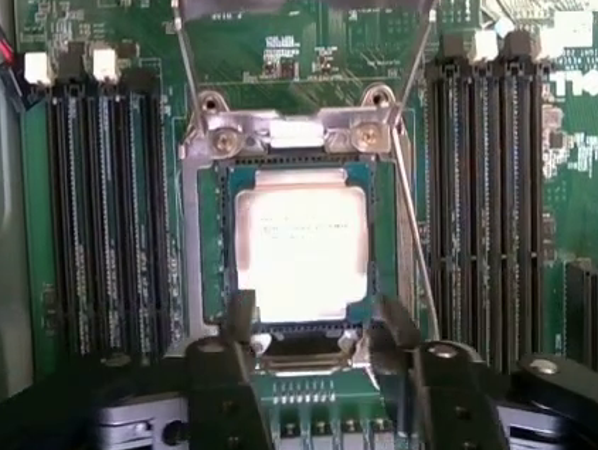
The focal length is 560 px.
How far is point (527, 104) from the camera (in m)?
0.18
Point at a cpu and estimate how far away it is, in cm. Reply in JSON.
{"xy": [302, 240], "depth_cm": 18.1}
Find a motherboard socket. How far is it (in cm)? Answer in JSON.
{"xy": [194, 234], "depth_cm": 18.7}
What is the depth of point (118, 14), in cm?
18.4
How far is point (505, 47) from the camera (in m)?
0.17
